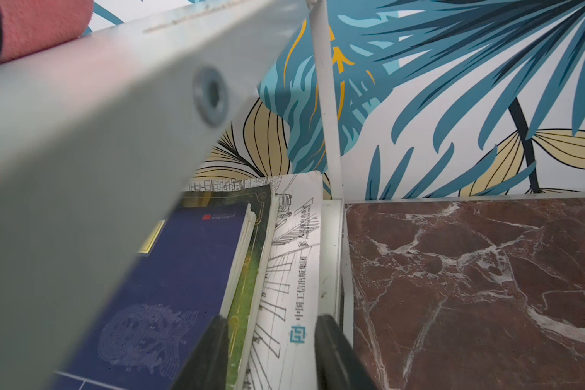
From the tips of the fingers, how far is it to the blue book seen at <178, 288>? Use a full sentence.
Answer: The gap from the gripper tips to the blue book seen at <178, 288> is around 10.9 cm.
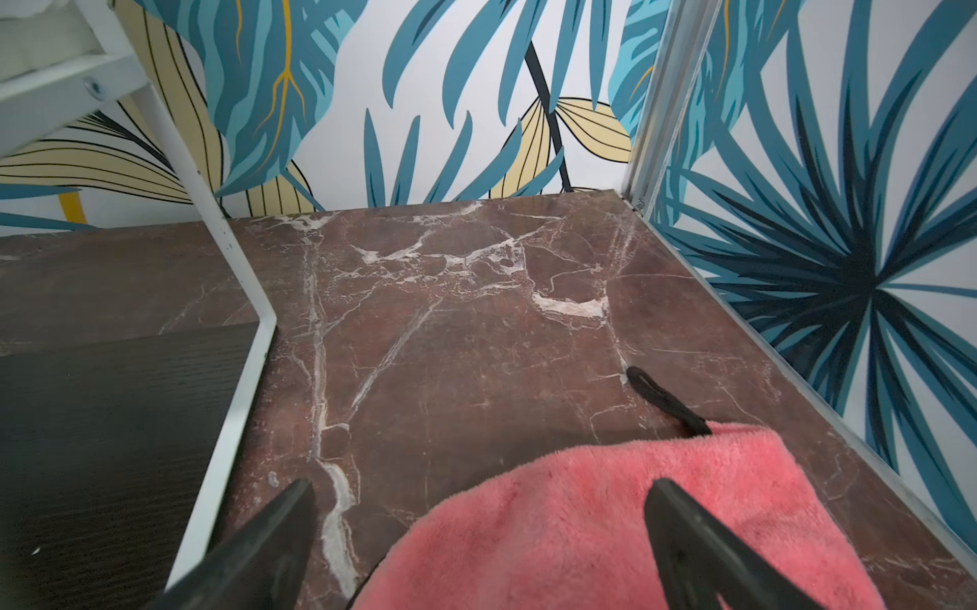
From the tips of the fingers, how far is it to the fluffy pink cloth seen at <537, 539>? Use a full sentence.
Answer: The gap from the gripper tips to the fluffy pink cloth seen at <537, 539> is around 7.8 cm.
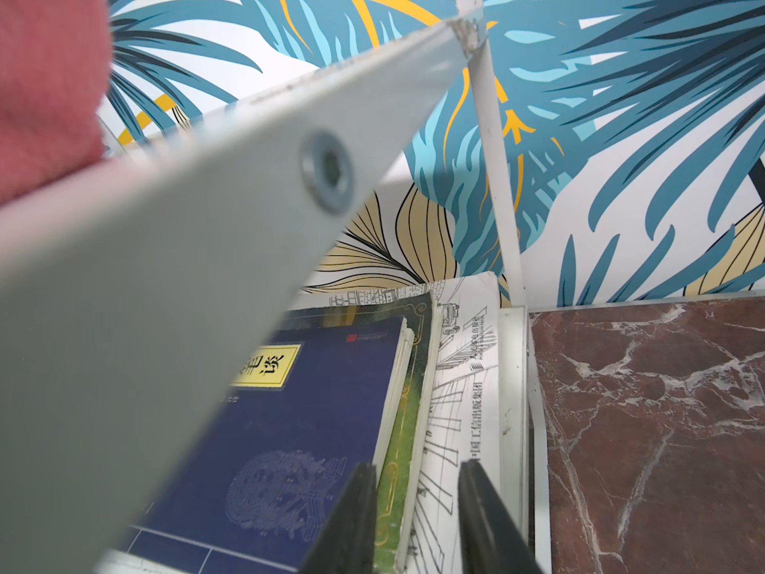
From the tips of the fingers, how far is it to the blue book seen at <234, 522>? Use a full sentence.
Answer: The gap from the gripper tips to the blue book seen at <234, 522> is around 11.6 cm.
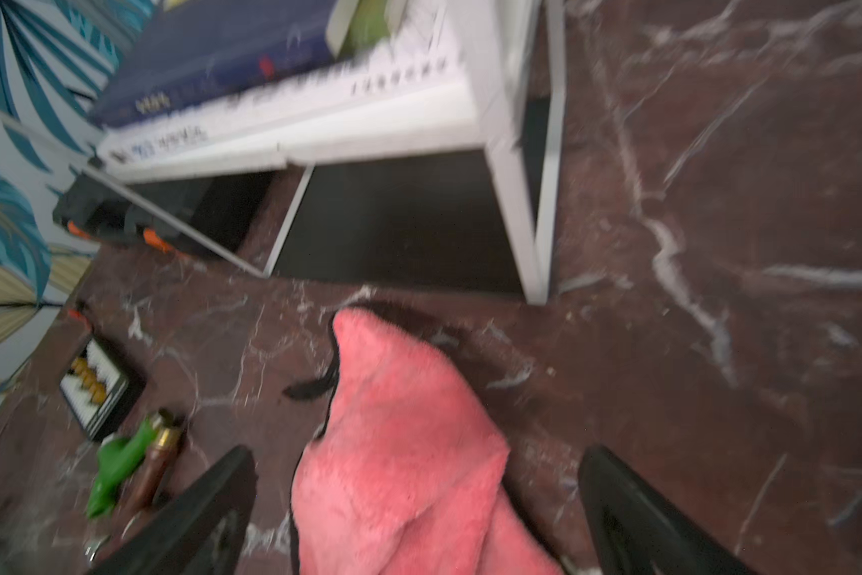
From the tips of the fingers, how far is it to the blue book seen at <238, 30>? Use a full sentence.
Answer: The gap from the gripper tips to the blue book seen at <238, 30> is around 18.8 cm.
